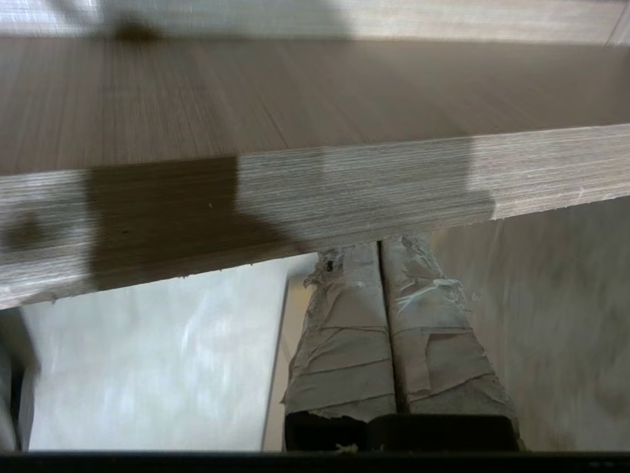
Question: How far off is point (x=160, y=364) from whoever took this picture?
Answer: 81.3 cm

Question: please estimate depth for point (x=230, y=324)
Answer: 83.0 cm

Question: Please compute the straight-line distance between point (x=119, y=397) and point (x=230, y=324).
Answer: 24.4 cm

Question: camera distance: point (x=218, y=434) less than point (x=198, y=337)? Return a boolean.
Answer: false

